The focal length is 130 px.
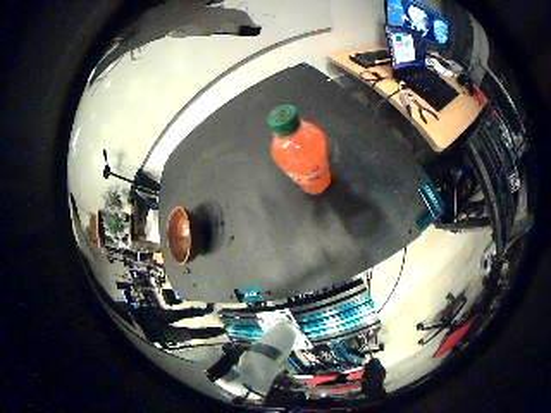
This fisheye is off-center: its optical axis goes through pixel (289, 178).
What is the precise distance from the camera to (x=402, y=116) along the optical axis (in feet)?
2.405

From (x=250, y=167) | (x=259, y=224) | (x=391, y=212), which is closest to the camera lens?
(x=391, y=212)

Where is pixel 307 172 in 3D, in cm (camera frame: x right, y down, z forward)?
(1.1, 0.1, 17.0)

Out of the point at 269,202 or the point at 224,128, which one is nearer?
the point at 269,202

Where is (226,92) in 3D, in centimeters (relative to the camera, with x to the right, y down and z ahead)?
(-42.5, -47.2, 62.4)

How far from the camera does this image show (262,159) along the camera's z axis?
400 mm

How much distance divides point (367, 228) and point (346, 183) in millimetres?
112

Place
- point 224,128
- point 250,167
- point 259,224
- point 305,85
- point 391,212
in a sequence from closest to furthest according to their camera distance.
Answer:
point 391,212
point 259,224
point 250,167
point 305,85
point 224,128

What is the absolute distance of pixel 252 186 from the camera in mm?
373

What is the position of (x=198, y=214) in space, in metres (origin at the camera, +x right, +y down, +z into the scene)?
(-0.374, 0.156, 0.397)

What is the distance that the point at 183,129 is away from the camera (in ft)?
2.137

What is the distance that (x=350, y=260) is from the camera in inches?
9.14

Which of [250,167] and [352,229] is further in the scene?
[250,167]

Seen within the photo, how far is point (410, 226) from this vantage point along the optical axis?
21.7 centimetres

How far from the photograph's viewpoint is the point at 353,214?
0.268 meters

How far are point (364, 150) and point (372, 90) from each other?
704 millimetres

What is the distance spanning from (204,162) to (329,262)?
603mm

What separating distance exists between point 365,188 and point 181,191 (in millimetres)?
745

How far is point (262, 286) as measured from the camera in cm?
25.2

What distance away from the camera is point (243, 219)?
339 millimetres

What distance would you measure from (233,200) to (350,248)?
350 mm

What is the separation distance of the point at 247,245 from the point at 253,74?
82.2 cm

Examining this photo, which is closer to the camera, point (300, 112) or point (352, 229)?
point (352, 229)
